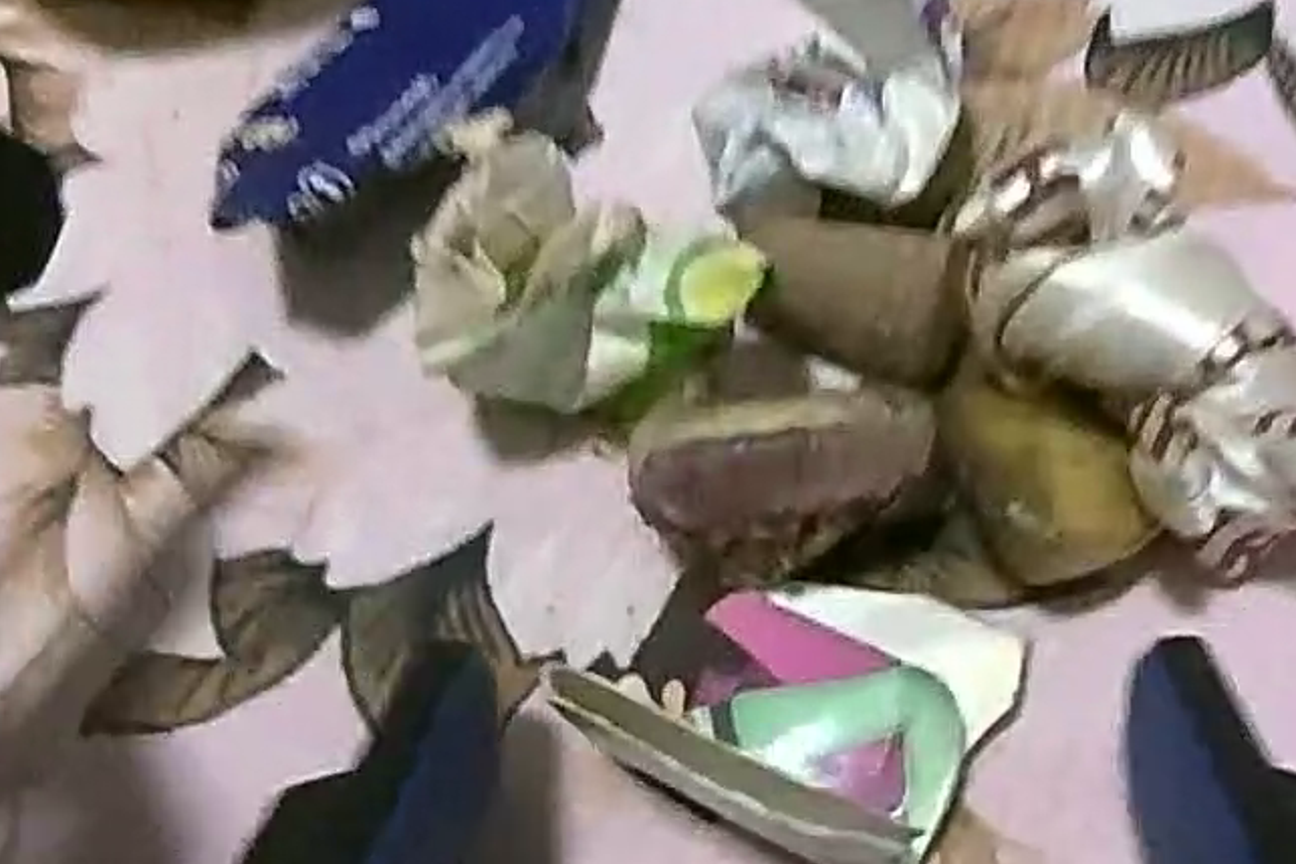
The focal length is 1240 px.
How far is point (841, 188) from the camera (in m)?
0.168
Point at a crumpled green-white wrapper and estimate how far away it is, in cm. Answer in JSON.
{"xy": [581, 280], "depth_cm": 14.9}
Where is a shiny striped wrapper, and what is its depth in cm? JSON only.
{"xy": [1176, 331], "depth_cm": 13.5}
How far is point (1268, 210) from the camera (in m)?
0.169
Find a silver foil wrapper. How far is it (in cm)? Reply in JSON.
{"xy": [853, 69], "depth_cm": 17.7}
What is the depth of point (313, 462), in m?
0.158
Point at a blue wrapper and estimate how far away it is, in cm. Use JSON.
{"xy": [450, 49], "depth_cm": 18.9}
